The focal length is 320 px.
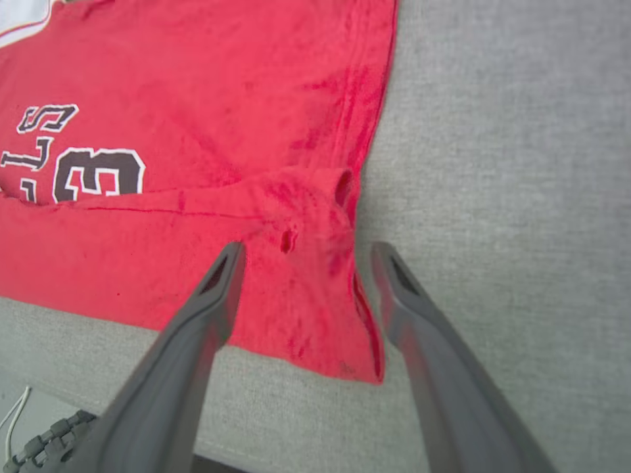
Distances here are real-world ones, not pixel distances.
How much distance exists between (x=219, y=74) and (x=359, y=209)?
0.120 meters

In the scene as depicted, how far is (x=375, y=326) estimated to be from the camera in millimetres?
133

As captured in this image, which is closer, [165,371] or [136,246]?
[165,371]

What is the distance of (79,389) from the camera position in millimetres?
193

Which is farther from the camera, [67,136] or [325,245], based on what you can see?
[67,136]

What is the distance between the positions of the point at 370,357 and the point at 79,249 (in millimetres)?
175

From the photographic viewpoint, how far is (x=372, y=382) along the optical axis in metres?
0.130

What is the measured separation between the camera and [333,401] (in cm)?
14.1

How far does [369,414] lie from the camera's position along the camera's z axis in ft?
0.446

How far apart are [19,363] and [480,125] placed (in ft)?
1.064

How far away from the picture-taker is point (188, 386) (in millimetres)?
63

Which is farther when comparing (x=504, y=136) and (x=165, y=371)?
(x=504, y=136)

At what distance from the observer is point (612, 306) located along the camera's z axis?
0.116 meters

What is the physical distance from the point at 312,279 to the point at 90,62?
0.250 meters

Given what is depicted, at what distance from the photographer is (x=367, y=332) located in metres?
0.132

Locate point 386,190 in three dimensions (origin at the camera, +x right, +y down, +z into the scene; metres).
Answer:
(0.032, -0.021, 0.145)

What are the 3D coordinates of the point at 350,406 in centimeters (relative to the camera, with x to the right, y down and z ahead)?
(1.5, 7.3, 13.8)
